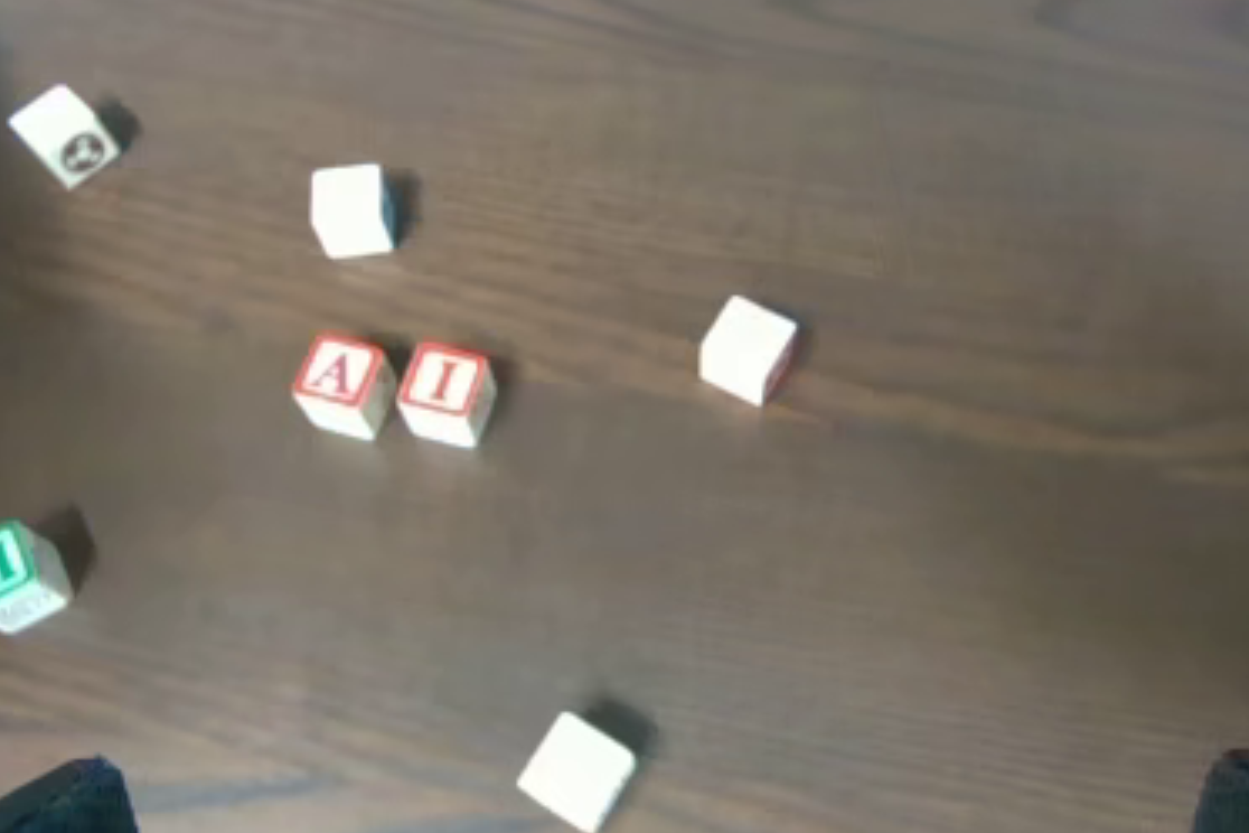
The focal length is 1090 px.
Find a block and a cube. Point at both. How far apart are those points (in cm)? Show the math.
Block: pixel (579, 770), depth ≈ 38.6 cm
Cube: pixel (11, 589), depth ≈ 41.9 cm
Difference across the image ≈ 23.0 cm
Depth difference = 41.9 - 38.6 = 3.3 cm
Distance = sqrt(difference across the image^2 + depth difference^2) = sqrt(23.0^2 + 3.3^2) = 23.2 cm
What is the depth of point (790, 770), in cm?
41.1
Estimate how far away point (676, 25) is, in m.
0.57
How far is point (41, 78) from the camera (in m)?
0.57
